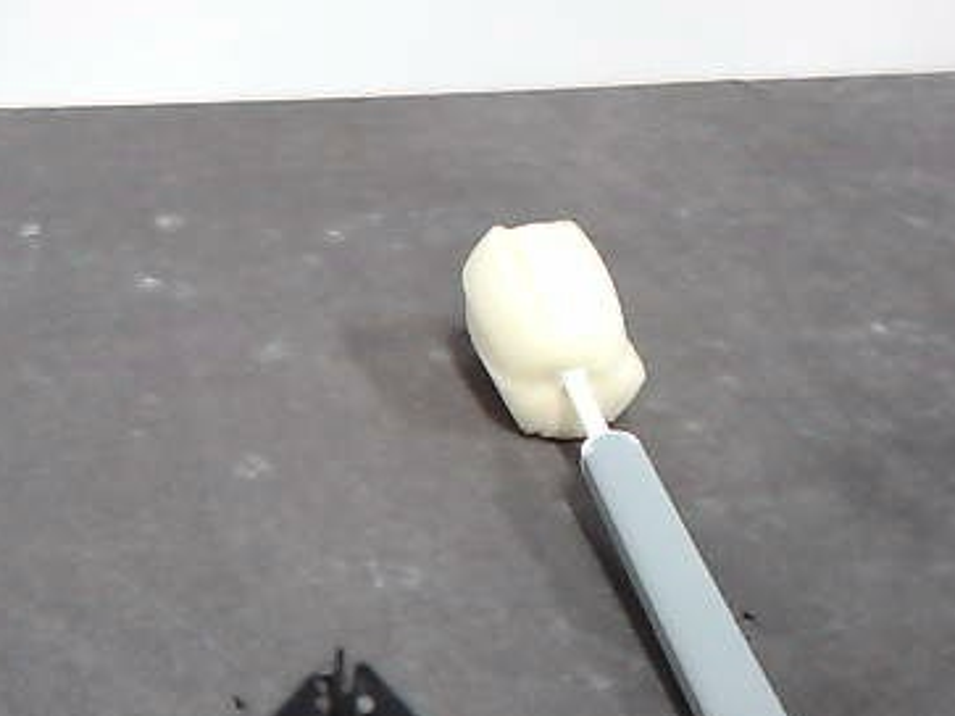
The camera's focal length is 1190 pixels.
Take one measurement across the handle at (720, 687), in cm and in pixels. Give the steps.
True size ≈ 1.9 cm
Endpoints: (691, 703), (758, 668)
Apparent size = √((758 − 691)² + (703 − 668)²) = 76 px
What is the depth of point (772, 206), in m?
0.63
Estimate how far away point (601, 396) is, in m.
0.40
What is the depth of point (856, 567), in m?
0.36
